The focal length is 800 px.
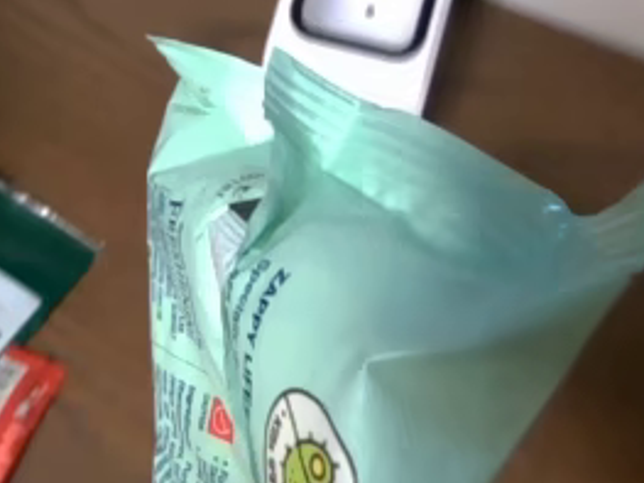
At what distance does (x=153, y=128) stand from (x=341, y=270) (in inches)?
16.08

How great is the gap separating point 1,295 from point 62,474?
9.9 cm

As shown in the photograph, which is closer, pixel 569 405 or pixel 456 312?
pixel 456 312

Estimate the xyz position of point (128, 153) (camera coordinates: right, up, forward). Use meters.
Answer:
(-0.112, 0.051, 0.459)

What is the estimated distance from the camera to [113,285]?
0.42 metres

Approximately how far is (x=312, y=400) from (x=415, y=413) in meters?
0.01

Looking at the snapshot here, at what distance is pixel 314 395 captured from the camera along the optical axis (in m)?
0.07

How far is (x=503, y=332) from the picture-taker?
0.07m

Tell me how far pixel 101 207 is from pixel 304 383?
38.9 cm

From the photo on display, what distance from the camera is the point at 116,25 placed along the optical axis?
1.637 ft

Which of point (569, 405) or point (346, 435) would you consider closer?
point (346, 435)

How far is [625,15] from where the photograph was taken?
1.604 feet

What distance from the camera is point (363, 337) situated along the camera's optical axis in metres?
0.07

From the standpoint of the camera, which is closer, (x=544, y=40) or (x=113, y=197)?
(x=113, y=197)

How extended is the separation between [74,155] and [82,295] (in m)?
0.09

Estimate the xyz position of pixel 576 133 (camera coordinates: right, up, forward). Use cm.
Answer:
(15.2, 6.4, 47.6)

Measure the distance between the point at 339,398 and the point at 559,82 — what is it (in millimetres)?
460

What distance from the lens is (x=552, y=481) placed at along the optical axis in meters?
0.39

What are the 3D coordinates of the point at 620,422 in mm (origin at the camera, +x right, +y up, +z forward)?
(152, -92, 403)

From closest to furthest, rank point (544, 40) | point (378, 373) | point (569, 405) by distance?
point (378, 373), point (569, 405), point (544, 40)

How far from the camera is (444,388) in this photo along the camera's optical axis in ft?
0.23

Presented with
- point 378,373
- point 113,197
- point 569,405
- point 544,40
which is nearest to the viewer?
point 378,373

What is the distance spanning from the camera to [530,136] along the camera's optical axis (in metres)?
0.47
